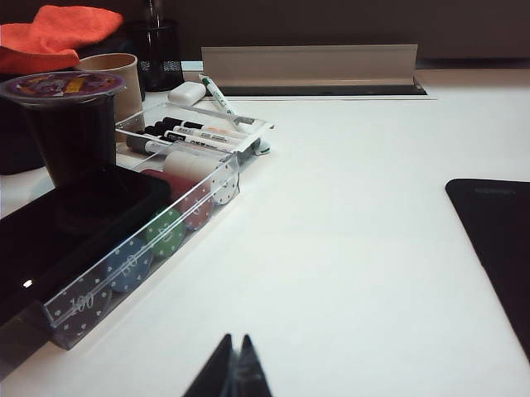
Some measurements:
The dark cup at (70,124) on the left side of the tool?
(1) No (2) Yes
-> 2
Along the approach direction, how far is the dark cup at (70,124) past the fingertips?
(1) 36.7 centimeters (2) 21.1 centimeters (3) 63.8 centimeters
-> 2
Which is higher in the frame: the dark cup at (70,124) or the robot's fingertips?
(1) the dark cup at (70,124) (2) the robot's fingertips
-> 1
